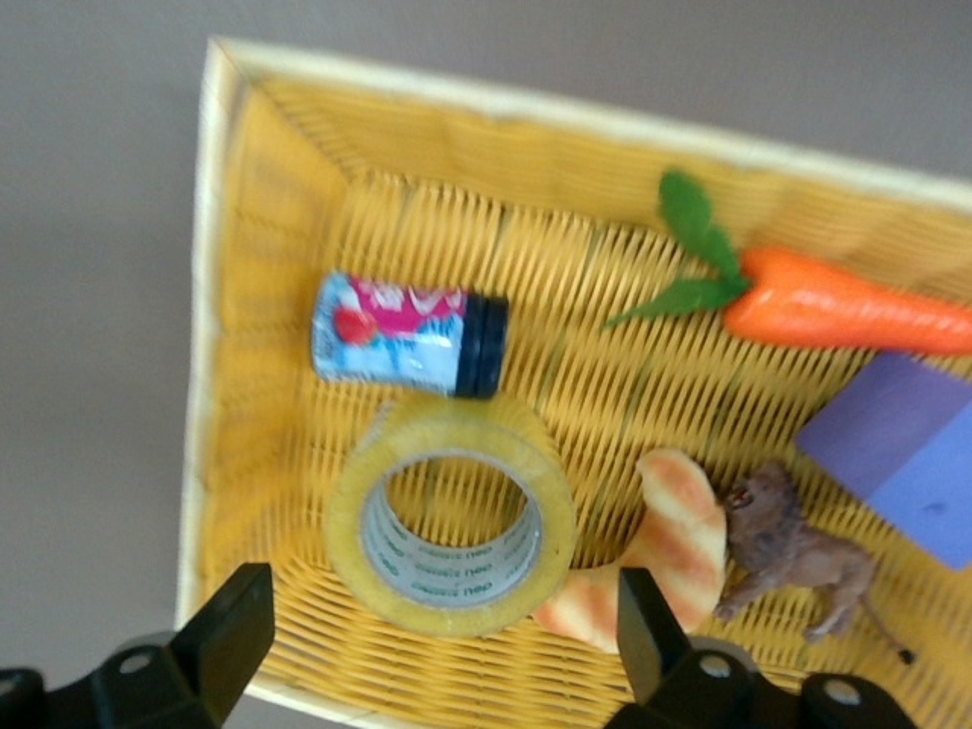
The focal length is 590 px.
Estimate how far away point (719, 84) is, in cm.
25.4
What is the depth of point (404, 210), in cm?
27.0
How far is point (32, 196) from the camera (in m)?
0.277
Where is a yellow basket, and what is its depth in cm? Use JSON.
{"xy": [359, 167], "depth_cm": 25.8}
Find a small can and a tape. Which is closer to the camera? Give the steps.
Small can: pixel (436, 340), depth ~ 23.9 cm
Tape: pixel (430, 588), depth ~ 27.9 cm
Depths: 23.9 < 27.9
Closer to the camera: small can
